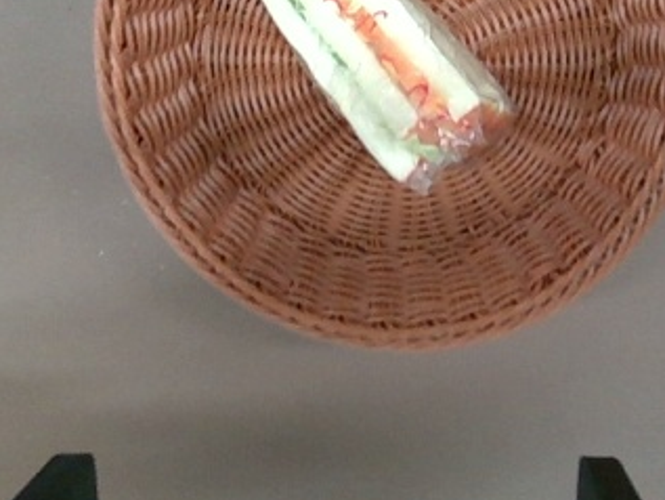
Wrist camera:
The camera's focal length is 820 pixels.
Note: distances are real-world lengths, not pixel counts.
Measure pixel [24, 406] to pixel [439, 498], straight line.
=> 0.270 metres
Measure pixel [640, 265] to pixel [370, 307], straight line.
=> 0.162 metres
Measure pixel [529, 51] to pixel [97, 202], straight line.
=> 0.257 metres
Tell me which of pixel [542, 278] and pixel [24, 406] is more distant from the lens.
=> pixel [24, 406]
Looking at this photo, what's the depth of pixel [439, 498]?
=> 0.533 metres
